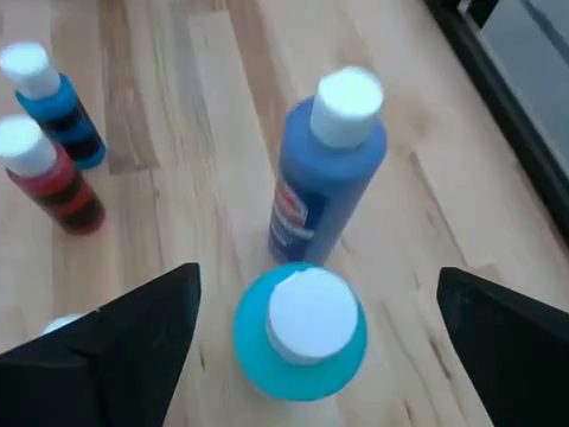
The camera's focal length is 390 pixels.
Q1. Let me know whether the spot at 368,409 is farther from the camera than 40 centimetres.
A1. No.

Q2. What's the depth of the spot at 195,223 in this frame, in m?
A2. I'd say 0.299 metres.

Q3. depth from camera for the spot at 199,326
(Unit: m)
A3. About 0.266 metres.

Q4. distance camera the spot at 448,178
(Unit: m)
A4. Its depth is about 0.339 metres.

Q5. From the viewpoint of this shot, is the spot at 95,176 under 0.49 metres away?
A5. Yes.

